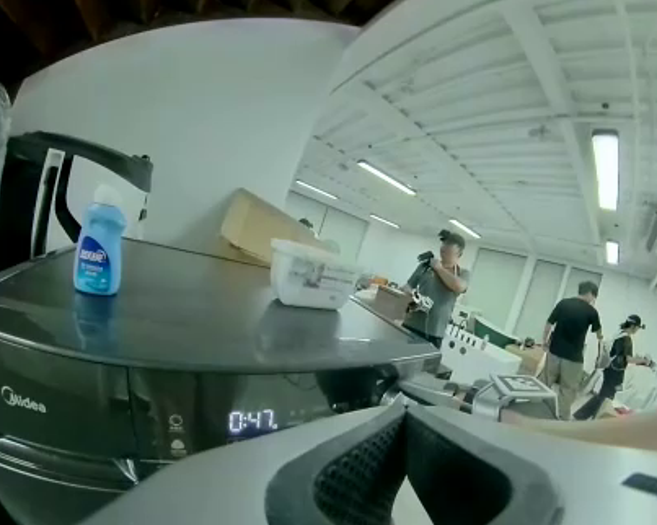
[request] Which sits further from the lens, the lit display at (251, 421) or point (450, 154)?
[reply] Point (450, 154).
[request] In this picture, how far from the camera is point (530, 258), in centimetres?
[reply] Approximately 364.9 centimetres.
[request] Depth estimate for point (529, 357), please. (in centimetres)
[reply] Approximately 281.9 centimetres.
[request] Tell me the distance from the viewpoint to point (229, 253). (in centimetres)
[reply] Approximately 90.6 centimetres.
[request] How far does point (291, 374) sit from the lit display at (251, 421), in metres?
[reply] Approximately 0.056 metres.
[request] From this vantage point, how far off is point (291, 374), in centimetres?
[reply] Approximately 21.5 centimetres.
